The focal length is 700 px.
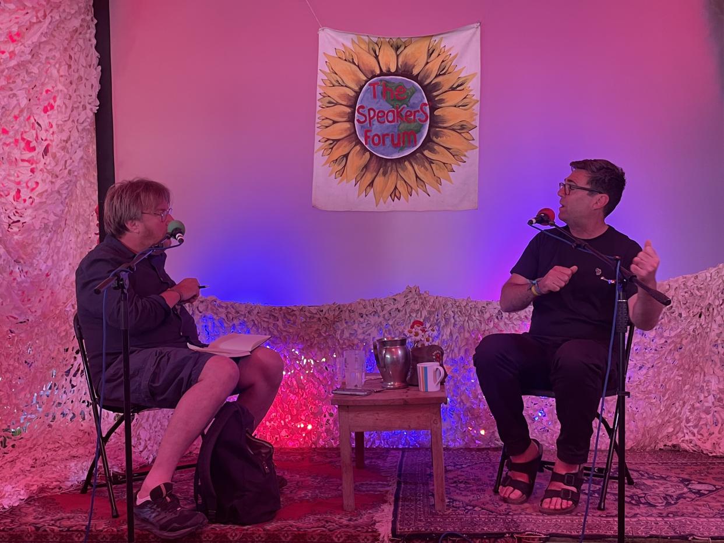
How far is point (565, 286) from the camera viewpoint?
2.91m

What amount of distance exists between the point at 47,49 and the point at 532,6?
249cm

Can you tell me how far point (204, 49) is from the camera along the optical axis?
3842 mm

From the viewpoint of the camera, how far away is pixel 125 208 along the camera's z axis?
280 centimetres

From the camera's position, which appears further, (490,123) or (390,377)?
(490,123)

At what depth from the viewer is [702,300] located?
3508 millimetres

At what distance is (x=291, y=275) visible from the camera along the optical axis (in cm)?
381

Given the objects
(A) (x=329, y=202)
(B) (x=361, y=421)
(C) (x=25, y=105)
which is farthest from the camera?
(A) (x=329, y=202)

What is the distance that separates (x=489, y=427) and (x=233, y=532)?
1.58 meters

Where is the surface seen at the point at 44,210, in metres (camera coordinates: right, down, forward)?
(-1.51, -0.29, 3.31)

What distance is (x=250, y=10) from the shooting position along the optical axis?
3828 millimetres

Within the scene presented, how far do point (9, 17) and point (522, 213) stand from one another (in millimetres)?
2642

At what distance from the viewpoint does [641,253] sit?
2.29 metres

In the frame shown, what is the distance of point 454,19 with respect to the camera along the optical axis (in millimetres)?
3766

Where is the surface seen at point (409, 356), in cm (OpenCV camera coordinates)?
(20, 35, 290)

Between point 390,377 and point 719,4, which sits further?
point 719,4

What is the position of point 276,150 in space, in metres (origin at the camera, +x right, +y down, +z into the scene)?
(-0.47, -0.67, 3.85)

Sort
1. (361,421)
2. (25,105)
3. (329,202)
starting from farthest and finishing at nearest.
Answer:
(329,202)
(25,105)
(361,421)

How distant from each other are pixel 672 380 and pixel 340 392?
5.97ft

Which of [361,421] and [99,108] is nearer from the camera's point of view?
[361,421]

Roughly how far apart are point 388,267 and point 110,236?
1.52m

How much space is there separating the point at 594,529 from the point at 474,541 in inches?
16.7

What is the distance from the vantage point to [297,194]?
3832 mm
